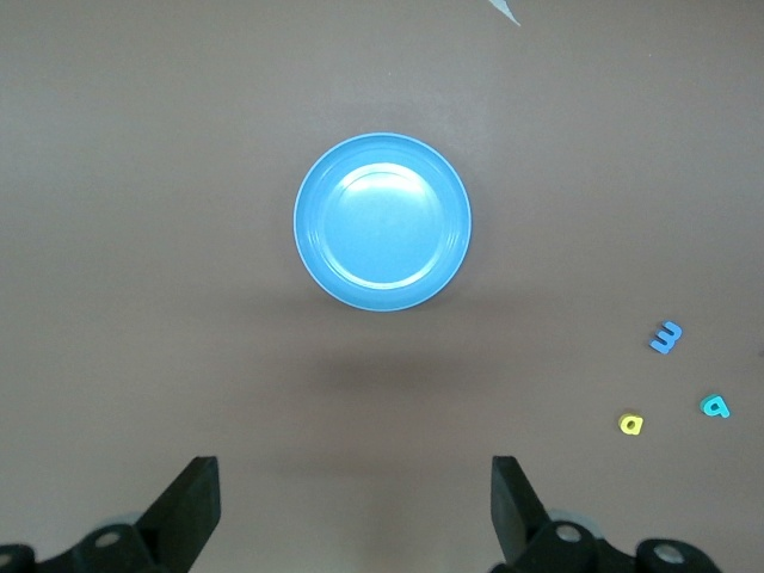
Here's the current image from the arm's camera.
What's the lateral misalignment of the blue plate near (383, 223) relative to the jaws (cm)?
Right 0.7 cm
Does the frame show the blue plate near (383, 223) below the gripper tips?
No
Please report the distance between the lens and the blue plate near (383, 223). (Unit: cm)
53.1 cm
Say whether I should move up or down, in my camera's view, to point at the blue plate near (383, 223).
Up
